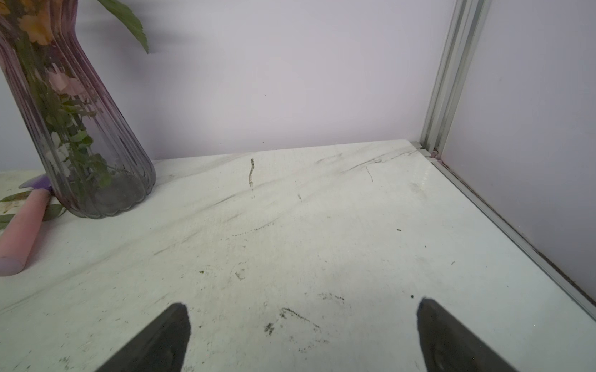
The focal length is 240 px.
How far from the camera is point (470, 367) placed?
68 mm

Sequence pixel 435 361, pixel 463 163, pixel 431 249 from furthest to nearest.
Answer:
1. pixel 463 163
2. pixel 431 249
3. pixel 435 361

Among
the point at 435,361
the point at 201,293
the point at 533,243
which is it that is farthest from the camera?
the point at 533,243

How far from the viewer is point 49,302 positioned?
0.705 feet

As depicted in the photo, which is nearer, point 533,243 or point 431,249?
point 431,249

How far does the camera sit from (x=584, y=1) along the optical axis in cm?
23.2

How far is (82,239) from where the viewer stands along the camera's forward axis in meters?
0.268

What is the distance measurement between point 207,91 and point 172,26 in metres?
0.087

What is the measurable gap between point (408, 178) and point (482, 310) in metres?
0.175

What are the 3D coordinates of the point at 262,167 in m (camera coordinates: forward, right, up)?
(0.371, -0.054, 0.028)

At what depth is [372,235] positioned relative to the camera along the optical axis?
0.868 feet

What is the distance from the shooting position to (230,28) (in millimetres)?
330

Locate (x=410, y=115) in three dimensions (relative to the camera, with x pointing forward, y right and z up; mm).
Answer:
(433, 206, 121)

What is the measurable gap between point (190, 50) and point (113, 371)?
0.369 meters

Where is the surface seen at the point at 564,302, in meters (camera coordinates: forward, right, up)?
(0.205, 0.224, -0.092)

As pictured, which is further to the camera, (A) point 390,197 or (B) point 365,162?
(B) point 365,162

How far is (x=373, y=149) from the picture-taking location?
405 millimetres

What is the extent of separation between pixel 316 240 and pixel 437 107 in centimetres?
32.8

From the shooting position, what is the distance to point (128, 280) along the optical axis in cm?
23.0

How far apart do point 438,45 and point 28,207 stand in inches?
23.16

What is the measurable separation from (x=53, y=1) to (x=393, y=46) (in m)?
0.401

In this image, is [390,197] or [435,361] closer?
[435,361]

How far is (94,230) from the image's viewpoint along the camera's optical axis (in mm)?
277
